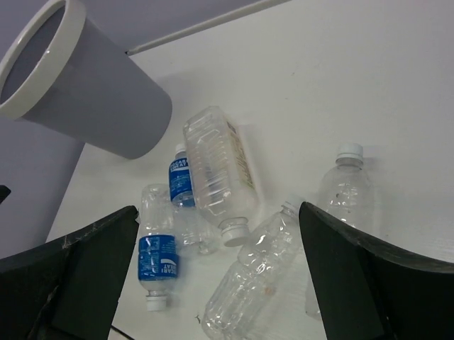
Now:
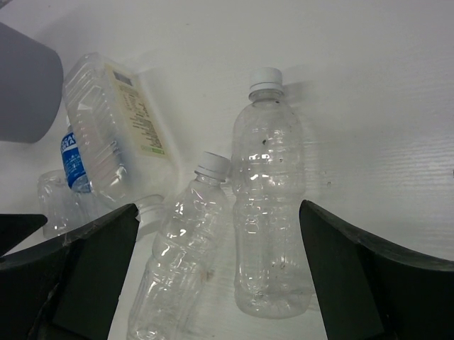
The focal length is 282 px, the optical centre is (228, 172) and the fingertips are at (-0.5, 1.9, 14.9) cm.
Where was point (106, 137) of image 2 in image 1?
[217, 167]
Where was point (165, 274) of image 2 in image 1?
[247, 277]
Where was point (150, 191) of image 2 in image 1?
[240, 214]
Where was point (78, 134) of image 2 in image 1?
[194, 161]
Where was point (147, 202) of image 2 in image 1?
[237, 221]
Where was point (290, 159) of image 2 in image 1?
[361, 212]
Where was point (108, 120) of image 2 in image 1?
[221, 155]
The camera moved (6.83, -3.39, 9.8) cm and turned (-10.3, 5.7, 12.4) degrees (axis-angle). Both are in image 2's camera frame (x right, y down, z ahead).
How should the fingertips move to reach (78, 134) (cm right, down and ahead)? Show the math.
Same point in image 1: (194, 161)
Lens distortion: small
With the camera's turn undone = (194, 161) rotated by (10.3, -5.7, -12.4) degrees = (157, 120)
Shift in x = 157 - 78 = 79 px
Pixels from centre = 157 - 228 = -71 px
Depth = (focal length * move right - pixels from centre * move ahead) / shift = (282 * 6.83 - (-71) * 9.8) / 79 = (1926.06 - (-695.8)) / 79 = 2621.86 / 79 = 33.2 cm
Right of the camera: about -17.8 cm
Down from the camera: about -4.4 cm
Offset = (right, down, depth) - fingertips = (-17.8, -4.4, 33.2) - (-0.5, 1.9, 14.9) = (-17.3, -6.3, 18.3) cm
Would the fingertips close on that exact spot? no
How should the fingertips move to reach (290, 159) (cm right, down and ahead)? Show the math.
Same point in image 1: (361, 212)
Lens distortion: small, but the parallax is too slight for a reliable depth
Depth by eye: about 26.9 cm
Right of the camera = (x - centre x) * depth / focal length = (290 - 228) * 26.9 / 282 = 5.9 cm
Down from the camera = (y - centre y) * depth / focal length = (159 - 172) * 26.9 / 282 = -1.2 cm
Offset = (right, down, depth) - fingertips = (5.9, -1.2, 26.9) - (-0.5, 1.9, 14.9) = (6.4, -3.1, 12.0) cm
Would the fingertips close on that exact spot? no
